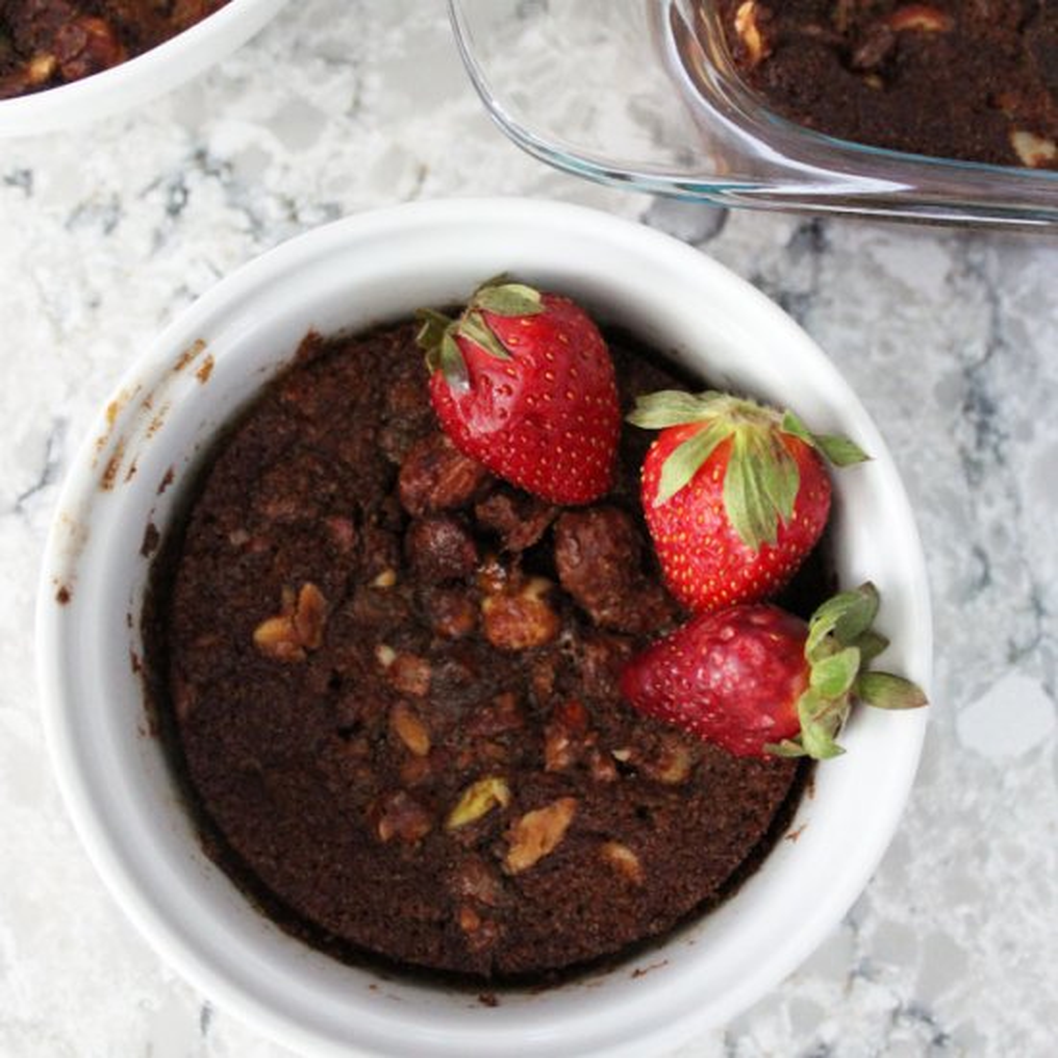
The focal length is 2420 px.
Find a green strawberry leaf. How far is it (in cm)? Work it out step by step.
Pixel: (758, 487)
Edges: (756, 549), (758, 429)
Size in the image = √((758 − 756)² + (549 − 429)²) = 120 px
Actual size ≈ 1.3 cm
Distance = focal length × actual size / size in the image = 2420 × 1.3 / 120 = 26.2 cm
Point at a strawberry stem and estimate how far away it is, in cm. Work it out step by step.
Pixel: (843, 674)
Edges: (816, 758), (870, 583)
Size in the image = √((870 − 816)² + (758 − 583)²) = 183 px
Actual size ≈ 2.0 cm
Distance = focal length × actual size / size in the image = 2420 × 2.0 / 183 = 26.4 cm
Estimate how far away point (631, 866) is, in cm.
28.1
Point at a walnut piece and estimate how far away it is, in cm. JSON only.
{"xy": [293, 626], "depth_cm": 28.1}
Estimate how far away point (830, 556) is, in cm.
27.8
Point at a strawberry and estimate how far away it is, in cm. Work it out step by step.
Pixel: (768, 676)
Edges: (622, 687), (910, 683)
Size in the image = √((910 − 622)² + (687 − 683)²) = 288 px
Actual size ≈ 3.1 cm
Distance = focal length × actual size / size in the image = 2420 × 3.1 / 288 = 26.0 cm
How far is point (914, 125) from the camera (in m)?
0.32
